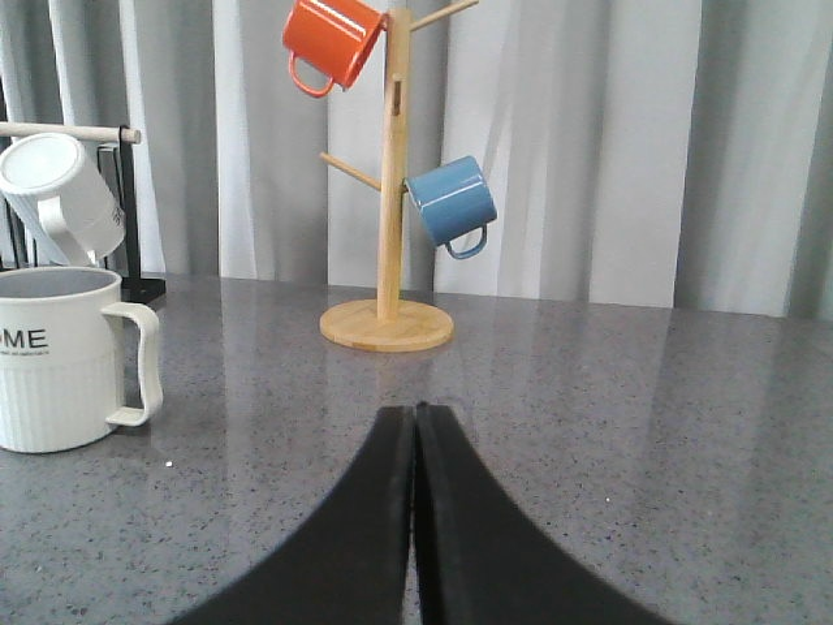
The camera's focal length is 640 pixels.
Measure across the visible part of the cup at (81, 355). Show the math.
Physical size ≈ 11.9 cm
Edges: (81, 267), (81, 444)
Apparent size = 444 - 267 = 177 px
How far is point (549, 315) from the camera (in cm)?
70.4
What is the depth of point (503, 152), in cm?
72.0
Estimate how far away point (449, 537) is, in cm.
7.3
